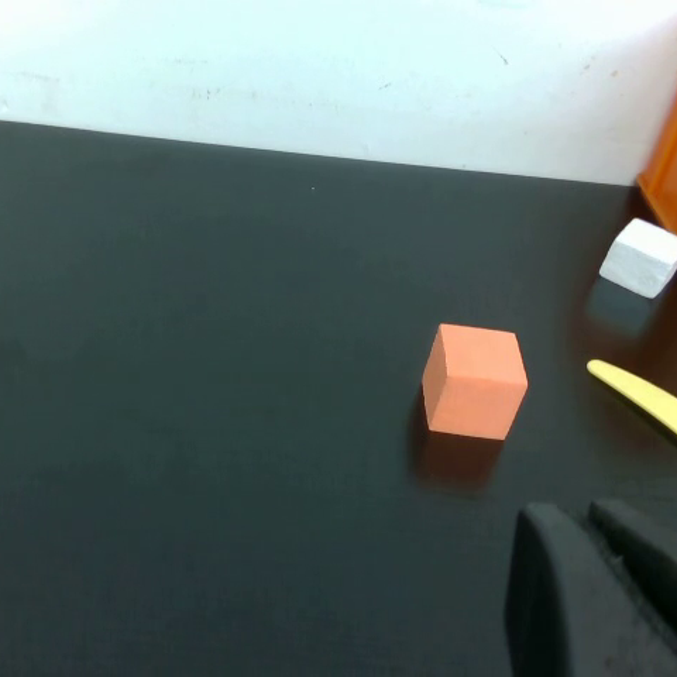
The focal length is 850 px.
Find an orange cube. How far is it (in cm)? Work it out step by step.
Pixel: (474, 378)
Edge pixels: (466, 436), (482, 328)
Size in pixels = √((482 - 466)² + (436 - 328)²) = 109 px
Physical size ≈ 5.2 cm
Distance from the camera = focal length × physical size / size in pixels = 850 × 5.2 / 109 = 40.6 cm
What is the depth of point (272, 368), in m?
0.43
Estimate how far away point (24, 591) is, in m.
0.32
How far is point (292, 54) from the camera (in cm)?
57.8
